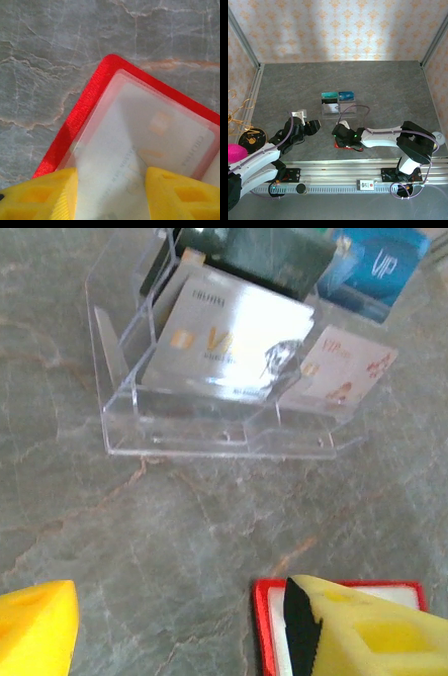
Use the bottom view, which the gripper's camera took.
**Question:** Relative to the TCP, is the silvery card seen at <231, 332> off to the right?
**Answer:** Yes

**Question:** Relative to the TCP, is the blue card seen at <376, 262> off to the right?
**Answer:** Yes

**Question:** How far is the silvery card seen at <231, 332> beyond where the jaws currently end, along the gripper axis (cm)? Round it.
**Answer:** 13cm

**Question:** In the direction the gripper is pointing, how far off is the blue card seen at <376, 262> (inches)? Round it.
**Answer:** 8in

